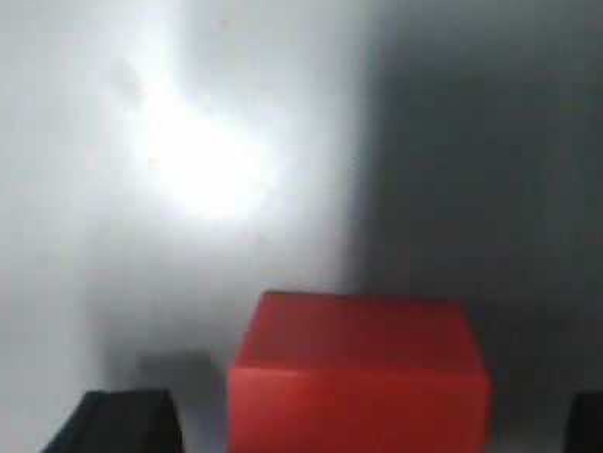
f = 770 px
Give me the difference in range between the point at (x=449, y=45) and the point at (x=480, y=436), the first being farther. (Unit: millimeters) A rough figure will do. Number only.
23
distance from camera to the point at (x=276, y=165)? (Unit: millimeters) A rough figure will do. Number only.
133
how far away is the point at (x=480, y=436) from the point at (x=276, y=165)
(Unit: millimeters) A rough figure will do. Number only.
57
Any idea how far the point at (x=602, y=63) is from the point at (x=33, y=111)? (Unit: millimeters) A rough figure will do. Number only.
95
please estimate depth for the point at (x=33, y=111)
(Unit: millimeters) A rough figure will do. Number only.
135
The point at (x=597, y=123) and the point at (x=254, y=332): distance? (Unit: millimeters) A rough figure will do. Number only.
67
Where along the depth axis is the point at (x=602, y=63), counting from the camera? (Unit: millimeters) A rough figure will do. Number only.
125
